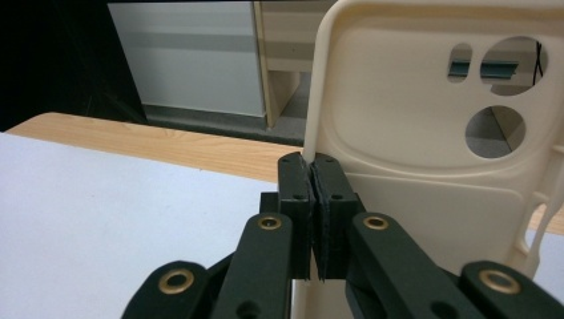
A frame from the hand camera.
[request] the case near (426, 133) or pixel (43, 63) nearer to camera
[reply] case near (426, 133)
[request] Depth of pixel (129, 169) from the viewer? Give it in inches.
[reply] 13.5
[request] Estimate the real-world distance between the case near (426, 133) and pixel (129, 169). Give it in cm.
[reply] 32.7
